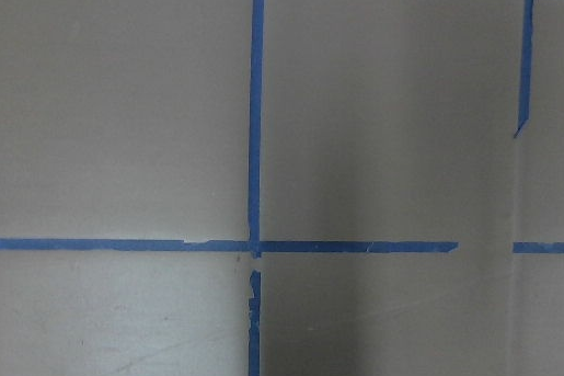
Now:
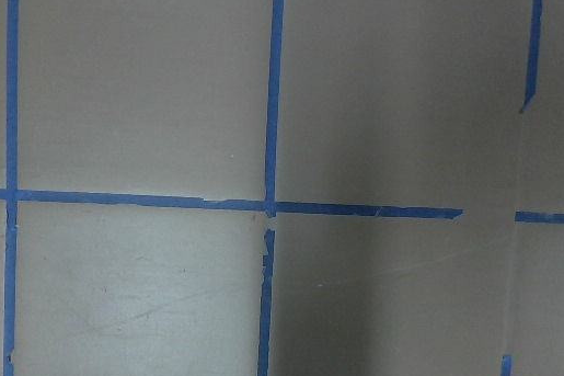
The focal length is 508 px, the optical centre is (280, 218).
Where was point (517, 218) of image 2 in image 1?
[515, 249]
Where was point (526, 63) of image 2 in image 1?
[518, 87]
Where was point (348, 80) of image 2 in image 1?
[333, 111]
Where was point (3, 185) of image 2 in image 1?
out of view
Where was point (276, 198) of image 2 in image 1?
[261, 238]
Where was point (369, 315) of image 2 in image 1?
[365, 357]
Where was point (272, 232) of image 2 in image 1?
[258, 274]
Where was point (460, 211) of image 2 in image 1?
[455, 243]
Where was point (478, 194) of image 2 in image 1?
[473, 226]
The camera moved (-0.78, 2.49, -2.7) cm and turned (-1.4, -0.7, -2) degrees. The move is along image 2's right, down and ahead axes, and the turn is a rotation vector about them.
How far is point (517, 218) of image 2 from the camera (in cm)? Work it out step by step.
Same point in image 1: (515, 249)
Lens distortion: small
Corrected for the turn = (515, 249) rotated by (1.4, 0.7, 2) degrees = (521, 245)
Disparity in y = 245 − 218 = 27 px
Pixels from centre = 245 − 218 = 27 px
Depth = (focal length × move down − pixels from centre × move ahead) / disparity = (508 × 2.49 − 27 × (-2.7)) / 27 = (1264.92 − (-72.9)) / 27 = 1337.82 / 27 = 49.5 cm
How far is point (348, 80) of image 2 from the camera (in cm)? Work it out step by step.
Same point in image 1: (333, 111)
Lens distortion: small
Corrected for the turn = (333, 111) rotated by (1.4, 0.7, 2) degrees = (344, 100)
Disparity in y = 100 − 80 = 20 px
Pixels from centre = 100 − 218 = -118 px
Depth = (focal length × move down − pixels from centre × move ahead) / disparity = (508 × 2.49 − (-118) × (-2.7)) / 20 = (1264.92 − 318.6) / 20 = 946.32 / 20 = 47.3 cm
